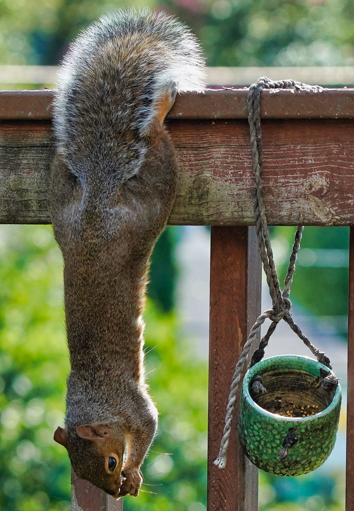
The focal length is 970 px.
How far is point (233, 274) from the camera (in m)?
0.788
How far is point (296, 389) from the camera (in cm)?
79.6
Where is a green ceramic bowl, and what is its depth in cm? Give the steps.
Position in the image: (285, 400)
Edge pixels: (287, 474), (289, 355)
Span in the image = √((289 − 287)² + (474 − 355)²) = 119 px
True span ≈ 9.2 cm
Distance = focal length × true span / span in the image = 970 × 9.2 / 119 = 75.0 cm
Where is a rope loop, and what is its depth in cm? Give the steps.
Position in the image: (266, 260)
Edge pixels: (223, 465), (275, 82)
Span in the image = √((275 − 223)² + (465 − 82)²) = 387 px
True span ≈ 29.6 cm
Distance = focal length × true span / span in the image = 970 × 29.6 / 387 = 74.2 cm
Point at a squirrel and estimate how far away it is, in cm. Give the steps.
Position in the image: (114, 228)
Edge pixels: (100, 485), (132, 9)
Span in the image = √((132 − 100)² + (485 − 9)²) = 477 px
True span ≈ 40.1 cm
Distance = focal length × true span / span in the image = 970 × 40.1 / 477 = 81.5 cm
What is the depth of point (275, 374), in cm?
79.2
